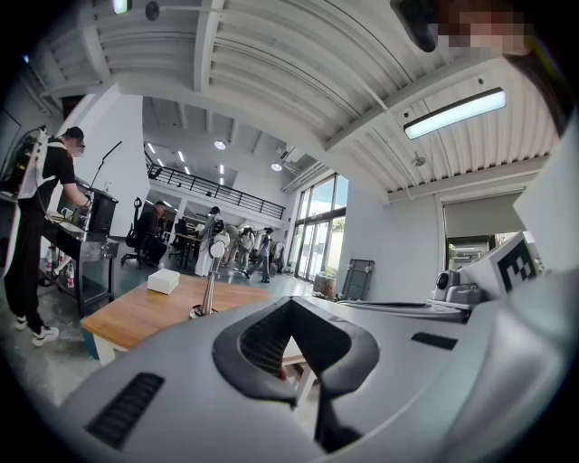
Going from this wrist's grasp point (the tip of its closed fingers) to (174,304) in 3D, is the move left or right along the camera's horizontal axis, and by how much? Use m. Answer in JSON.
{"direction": "left", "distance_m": 0.648}

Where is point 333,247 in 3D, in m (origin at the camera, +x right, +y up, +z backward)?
(1.499, -0.565, -4.557)

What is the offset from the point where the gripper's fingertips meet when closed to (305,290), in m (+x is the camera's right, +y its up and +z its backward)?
(0.461, -1.757, -3.806)

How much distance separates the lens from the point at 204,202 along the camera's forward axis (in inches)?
231.77

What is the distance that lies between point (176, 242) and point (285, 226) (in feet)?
16.922

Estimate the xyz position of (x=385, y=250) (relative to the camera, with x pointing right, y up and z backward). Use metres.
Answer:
(2.076, -0.433, -2.587)

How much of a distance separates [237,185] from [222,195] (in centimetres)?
99.6

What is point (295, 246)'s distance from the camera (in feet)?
21.699

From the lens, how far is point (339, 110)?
1.318 meters

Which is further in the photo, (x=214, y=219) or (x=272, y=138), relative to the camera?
(x=272, y=138)

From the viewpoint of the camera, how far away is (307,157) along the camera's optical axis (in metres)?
5.691

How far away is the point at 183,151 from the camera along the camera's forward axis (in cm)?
546.0

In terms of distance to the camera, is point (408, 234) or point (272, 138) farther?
point (272, 138)

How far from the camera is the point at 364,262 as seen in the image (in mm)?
2935

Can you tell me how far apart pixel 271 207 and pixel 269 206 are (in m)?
0.170

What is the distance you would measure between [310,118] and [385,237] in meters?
2.738

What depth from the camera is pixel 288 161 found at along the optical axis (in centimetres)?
597.3

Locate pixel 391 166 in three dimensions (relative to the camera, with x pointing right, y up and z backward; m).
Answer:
(1.781, 1.129, -1.947)

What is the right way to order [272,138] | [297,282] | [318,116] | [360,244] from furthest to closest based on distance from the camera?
1. [272,138]
2. [297,282]
3. [360,244]
4. [318,116]

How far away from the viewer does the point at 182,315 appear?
51.3cm

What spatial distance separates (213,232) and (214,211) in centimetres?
55.6

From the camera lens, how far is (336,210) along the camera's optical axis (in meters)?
4.777

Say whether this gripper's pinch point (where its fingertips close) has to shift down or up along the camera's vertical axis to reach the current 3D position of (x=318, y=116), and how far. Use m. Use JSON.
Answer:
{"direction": "up", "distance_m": 1.572}

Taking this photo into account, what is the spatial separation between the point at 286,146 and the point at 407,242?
525.4 centimetres

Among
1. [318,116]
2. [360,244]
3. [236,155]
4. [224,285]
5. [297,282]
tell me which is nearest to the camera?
[224,285]

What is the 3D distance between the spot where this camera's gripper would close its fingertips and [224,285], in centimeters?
130.5

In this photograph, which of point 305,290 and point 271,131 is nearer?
point 271,131
